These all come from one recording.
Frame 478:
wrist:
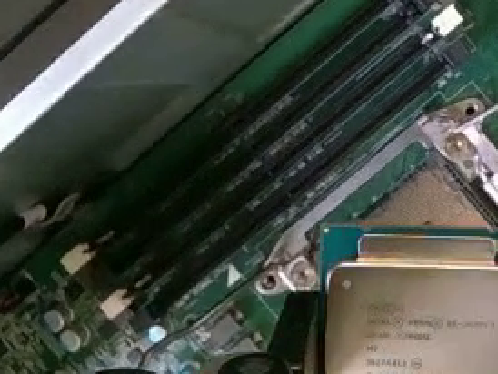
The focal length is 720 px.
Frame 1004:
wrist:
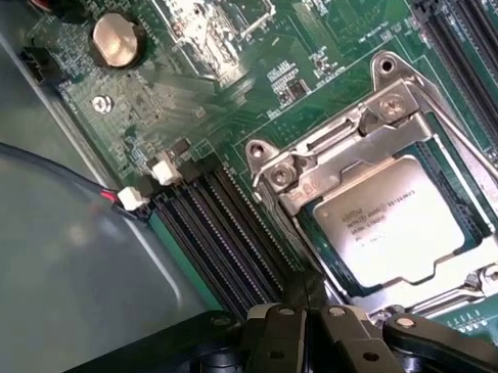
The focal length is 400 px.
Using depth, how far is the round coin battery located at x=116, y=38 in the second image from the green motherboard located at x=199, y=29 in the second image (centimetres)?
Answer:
About 3.4 cm.
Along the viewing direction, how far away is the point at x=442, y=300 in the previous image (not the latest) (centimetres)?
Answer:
It's 13.9 cm away.
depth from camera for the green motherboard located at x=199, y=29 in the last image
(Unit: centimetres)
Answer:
Roughly 15.1 cm.
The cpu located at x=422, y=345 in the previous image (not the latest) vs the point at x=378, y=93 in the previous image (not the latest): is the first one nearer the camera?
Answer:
Yep
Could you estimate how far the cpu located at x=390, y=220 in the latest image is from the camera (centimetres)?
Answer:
Around 14.1 cm.
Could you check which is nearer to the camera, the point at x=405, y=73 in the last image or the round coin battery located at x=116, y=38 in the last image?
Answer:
That's the point at x=405, y=73 in the last image.
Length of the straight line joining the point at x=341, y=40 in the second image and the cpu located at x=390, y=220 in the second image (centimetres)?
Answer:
Estimated: 6.5 cm.
